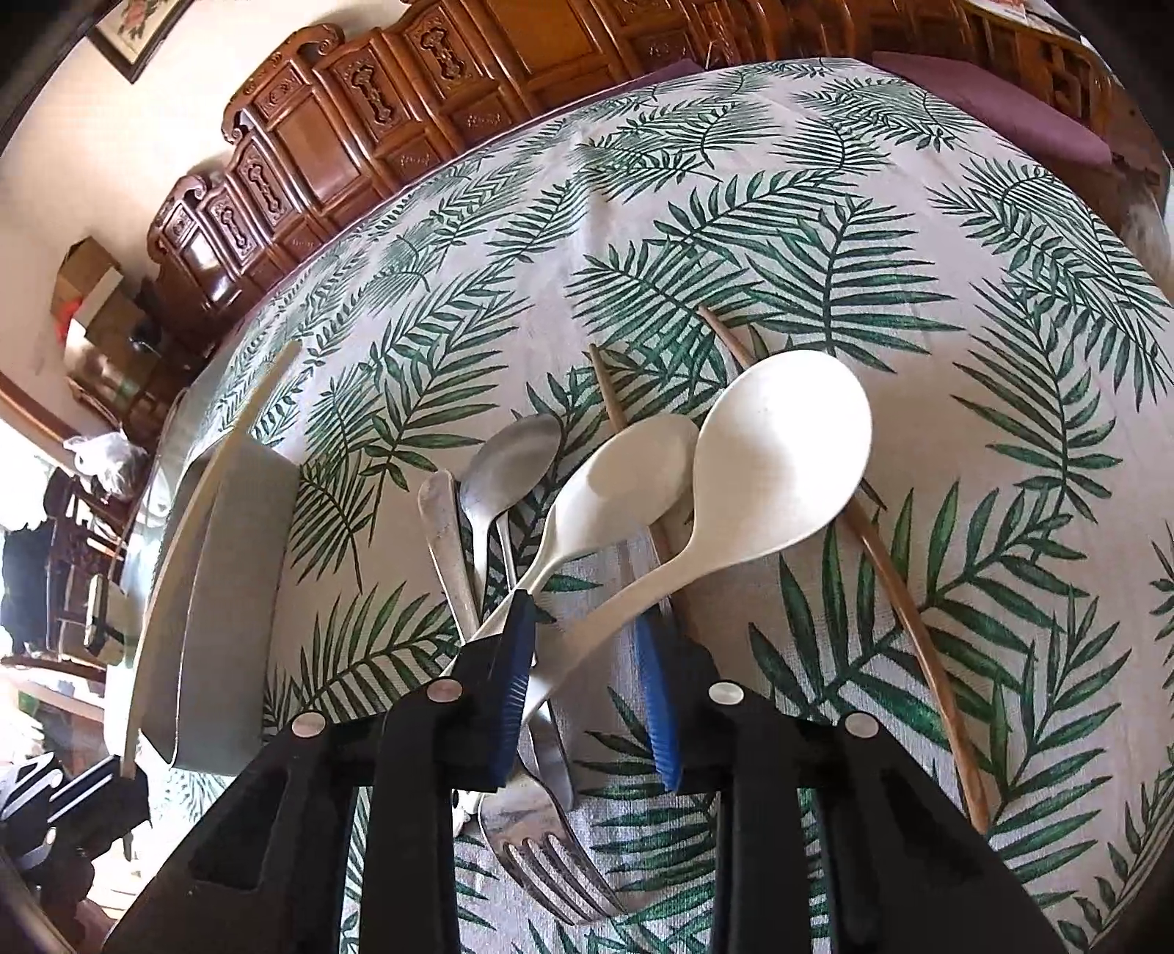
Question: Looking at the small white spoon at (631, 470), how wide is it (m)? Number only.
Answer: 0.026

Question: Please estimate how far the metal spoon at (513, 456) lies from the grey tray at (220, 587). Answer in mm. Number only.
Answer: 176

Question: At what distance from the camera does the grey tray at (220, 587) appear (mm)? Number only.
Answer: 178

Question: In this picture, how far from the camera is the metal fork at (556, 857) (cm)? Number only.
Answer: 10.4

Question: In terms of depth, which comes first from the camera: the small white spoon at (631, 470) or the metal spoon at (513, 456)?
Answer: small white spoon

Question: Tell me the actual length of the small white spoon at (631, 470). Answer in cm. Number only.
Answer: 6.9

